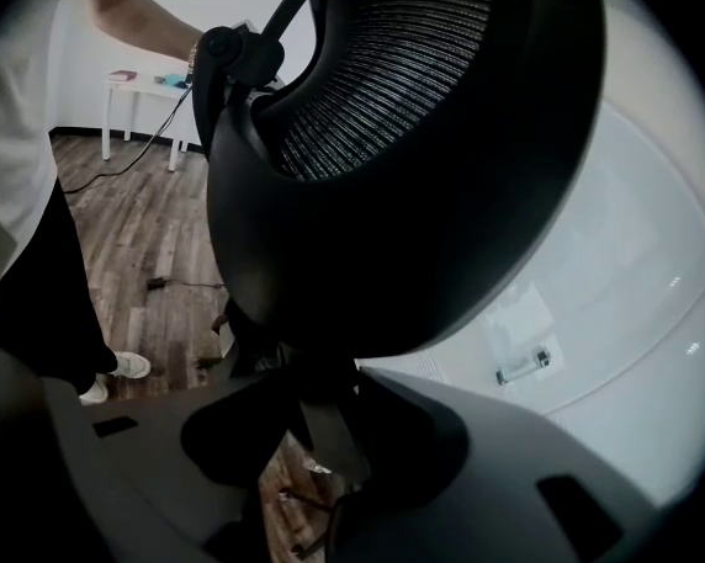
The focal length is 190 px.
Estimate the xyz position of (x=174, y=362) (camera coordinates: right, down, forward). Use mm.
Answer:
(-881, 417, 650)

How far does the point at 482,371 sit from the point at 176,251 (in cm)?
192.7

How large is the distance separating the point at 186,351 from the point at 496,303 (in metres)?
1.587

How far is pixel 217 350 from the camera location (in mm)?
839

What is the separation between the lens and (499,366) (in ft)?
2.469

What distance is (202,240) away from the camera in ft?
3.656

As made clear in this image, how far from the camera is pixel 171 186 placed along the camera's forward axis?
3.643 ft

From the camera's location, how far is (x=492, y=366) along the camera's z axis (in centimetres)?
76.9

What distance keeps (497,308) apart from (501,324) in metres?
0.080

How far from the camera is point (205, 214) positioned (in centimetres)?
123.4

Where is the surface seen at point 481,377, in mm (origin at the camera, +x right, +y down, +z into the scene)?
(631, 462, 760)

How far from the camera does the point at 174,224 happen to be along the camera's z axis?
0.995 meters

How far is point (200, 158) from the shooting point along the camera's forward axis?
1530 millimetres
